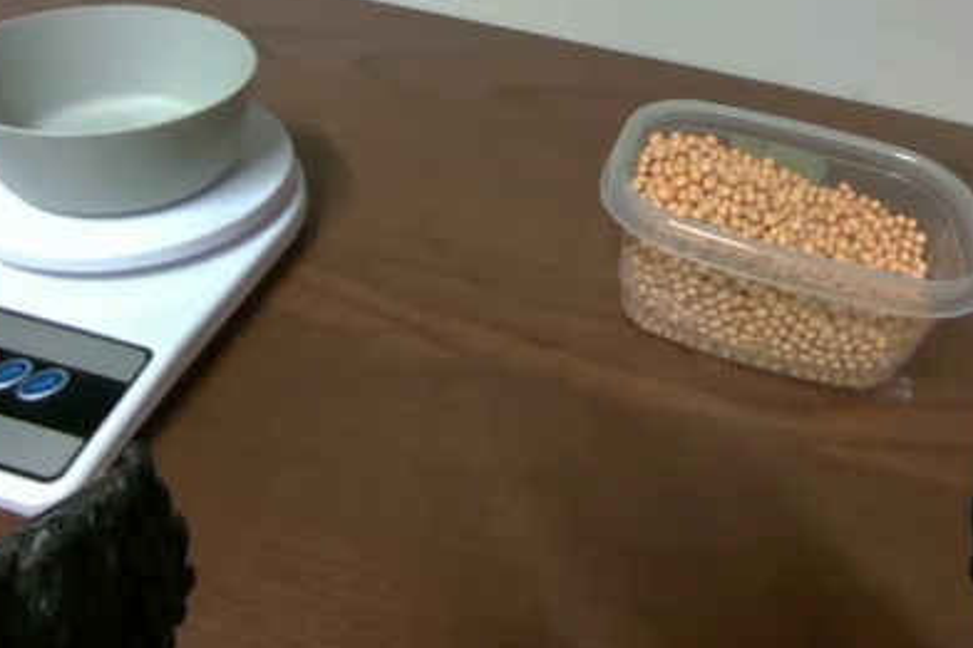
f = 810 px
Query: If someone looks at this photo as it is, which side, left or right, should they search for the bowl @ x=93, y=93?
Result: Left.
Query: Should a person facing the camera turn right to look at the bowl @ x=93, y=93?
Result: Yes.
